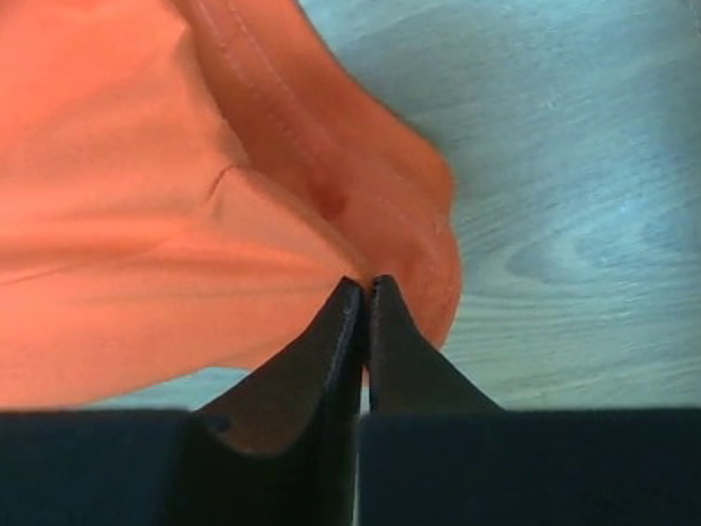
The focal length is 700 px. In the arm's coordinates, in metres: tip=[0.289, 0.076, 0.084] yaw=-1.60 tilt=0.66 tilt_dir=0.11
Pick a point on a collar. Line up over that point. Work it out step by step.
Collar: pixel (391, 223)
Spot straight below the gripper: (398, 219)
Error right in the picture ≈ -0.002 m
Error up in the picture ≈ -0.002 m
Picture right, in the arm's axes = (cos(yaw), sin(yaw)) = (cos(-1.60), sin(-1.60)) = (-0.029, -1.000)
Picture up, in the arm's axes = (-sin(yaw), cos(yaw)) = (1.000, -0.029)
Move = error right * picture right + error up * picture up = -0.002 * (-0.029, -1.000) + (-0.002) * (1.000, -0.029) = (-0.002, 0.002) m
Target = tip + move = (0.289, 0.076) + (-0.002, 0.002) = (0.287, 0.078) m
Distance to move = sqrt((-0.002)^2 + 0.002^2) = 0.003 m
Lined up before moving (within 0.02 m)? 0.003 < 0.02, so yes
